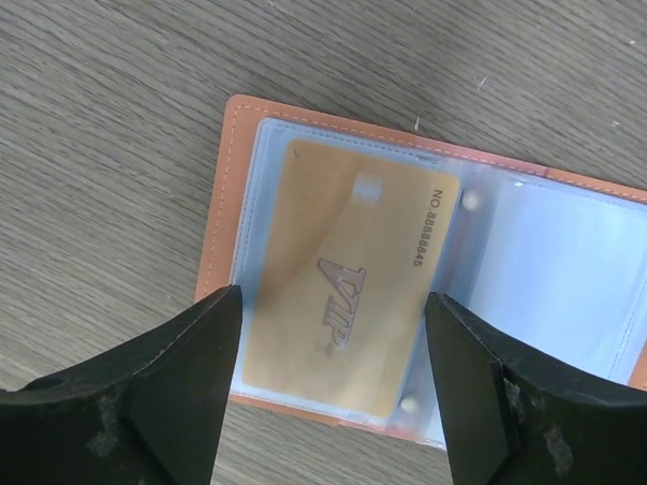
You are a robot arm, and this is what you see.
Prompt: Of the two, the spot at [497, 181] and the spot at [612, 475], which is closest to the camera?
Response: the spot at [612, 475]

Prompt: How far is the card holder at [466, 265] from me, looking through this camera? Report lengths in cm. Roughly is fine.
Response: 15cm

Prompt: For this image, determine the depth of the gold credit card at [348, 276]. Report lengths in cm. Roughly is fine.
Response: 15cm

Prompt: What is the Euclidean distance between the card holder at [466, 265] and the spot at [84, 54]? Report lengths in cm. Roughly is fine.
Response: 14cm

Prompt: Estimate the real-world distance between the spot at [497, 181] and the gold credit card at [348, 276]. Report lengths in cm. Roughly is fine.
Response: 6cm

Prompt: the depth at the spot at [13, 109]? Report lengths in cm. Roughly is fine.
Response: 16cm

Prompt: Give the depth of the spot at [285, 151] relative to the camera. Report lengths in cm. Roughly is fine.
Response: 14cm

